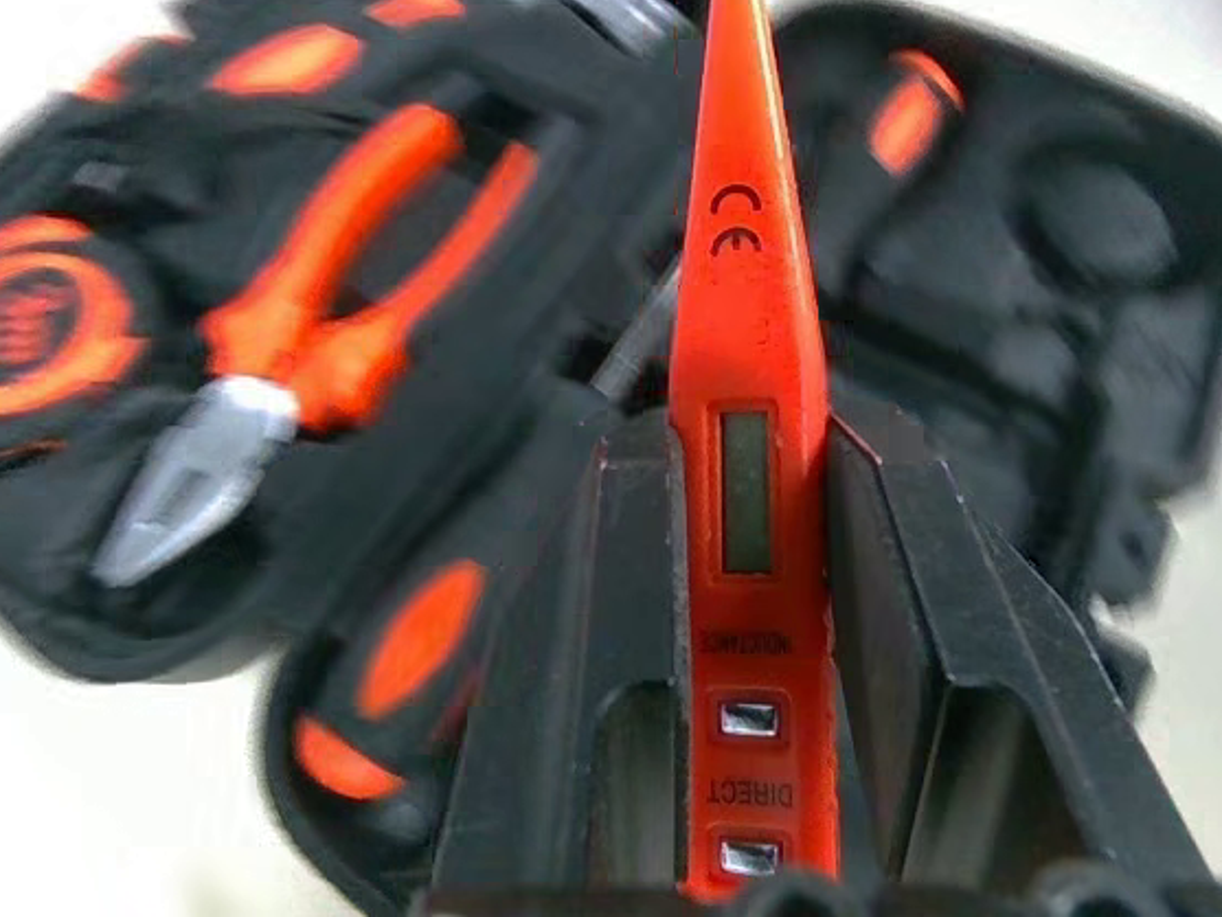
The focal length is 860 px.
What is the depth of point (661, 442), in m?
0.086
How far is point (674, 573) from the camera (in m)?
0.066
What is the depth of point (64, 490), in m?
0.174
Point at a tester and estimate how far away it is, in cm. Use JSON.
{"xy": [742, 303], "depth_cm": 8.7}
